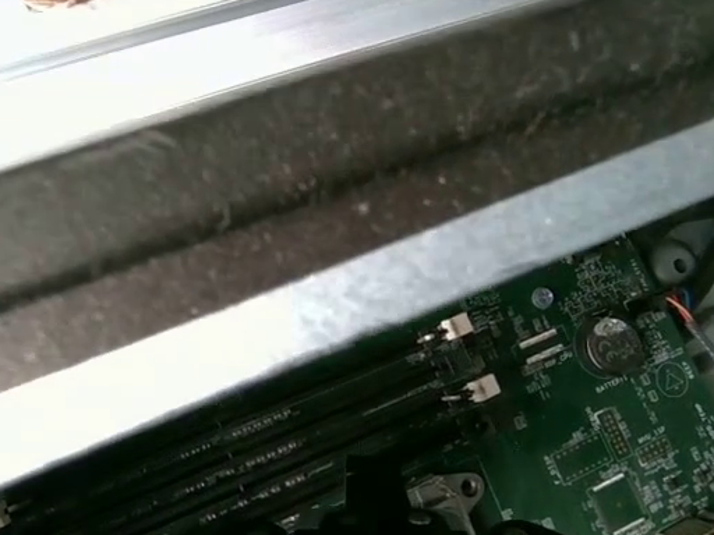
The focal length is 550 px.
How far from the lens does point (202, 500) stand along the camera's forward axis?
16.6 cm

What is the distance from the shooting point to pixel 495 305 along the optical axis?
7.76 inches

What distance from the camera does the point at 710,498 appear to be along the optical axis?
0.636ft

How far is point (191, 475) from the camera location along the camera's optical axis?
16.7cm

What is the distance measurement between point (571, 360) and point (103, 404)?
0.19m

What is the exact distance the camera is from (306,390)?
17.9 cm

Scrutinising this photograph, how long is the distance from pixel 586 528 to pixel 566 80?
0.606 ft

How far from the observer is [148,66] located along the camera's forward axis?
216mm

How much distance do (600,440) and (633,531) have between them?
30 mm

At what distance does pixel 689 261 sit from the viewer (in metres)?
0.23

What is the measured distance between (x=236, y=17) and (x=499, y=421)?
0.19m

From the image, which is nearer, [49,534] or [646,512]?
[49,534]

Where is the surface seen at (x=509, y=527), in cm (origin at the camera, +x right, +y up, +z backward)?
(2.9, -4.9, -10.5)

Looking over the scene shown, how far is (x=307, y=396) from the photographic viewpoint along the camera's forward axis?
0.18m

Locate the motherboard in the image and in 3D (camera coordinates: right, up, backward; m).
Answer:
[612, 463], at (0.087, -0.067, -0.191)

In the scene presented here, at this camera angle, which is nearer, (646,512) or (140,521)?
(140,521)

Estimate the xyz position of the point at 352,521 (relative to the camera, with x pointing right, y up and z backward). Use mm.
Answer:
(-1, -48, -105)

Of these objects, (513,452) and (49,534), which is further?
(513,452)
